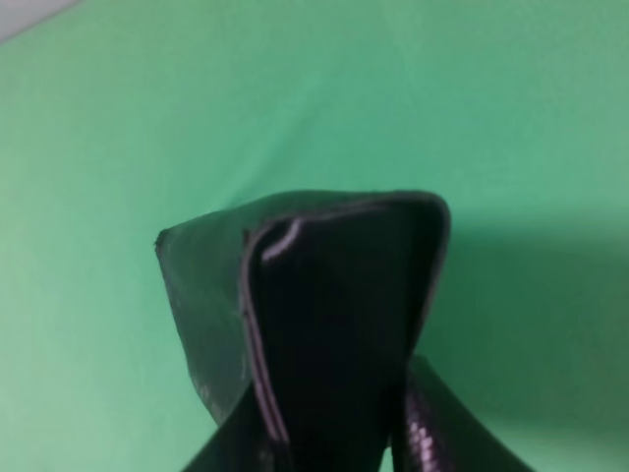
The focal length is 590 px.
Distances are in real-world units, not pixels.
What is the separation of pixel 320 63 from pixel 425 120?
2.09 inches

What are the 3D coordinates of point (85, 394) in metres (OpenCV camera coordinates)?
(-0.101, 0.069, 0.265)

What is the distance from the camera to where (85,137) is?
11.46 inches

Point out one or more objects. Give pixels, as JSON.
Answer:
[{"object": "case", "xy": [334, 294]}]

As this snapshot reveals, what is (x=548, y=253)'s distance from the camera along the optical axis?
0.20 meters

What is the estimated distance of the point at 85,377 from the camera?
266mm

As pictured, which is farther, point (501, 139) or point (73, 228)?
point (73, 228)

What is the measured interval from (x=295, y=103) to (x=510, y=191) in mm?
95

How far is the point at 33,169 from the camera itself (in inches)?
11.84

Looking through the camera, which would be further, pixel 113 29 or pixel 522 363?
pixel 113 29

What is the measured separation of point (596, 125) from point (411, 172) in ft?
0.21

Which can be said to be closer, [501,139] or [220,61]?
[501,139]

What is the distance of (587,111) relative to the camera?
0.20 m

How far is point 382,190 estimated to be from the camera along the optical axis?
22.8 cm

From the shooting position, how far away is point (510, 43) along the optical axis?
0.718 feet

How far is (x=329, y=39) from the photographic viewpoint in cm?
24.8

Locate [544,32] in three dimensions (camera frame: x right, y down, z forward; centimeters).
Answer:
(8.3, -7.4, 21.5)

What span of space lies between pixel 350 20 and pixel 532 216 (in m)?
0.11
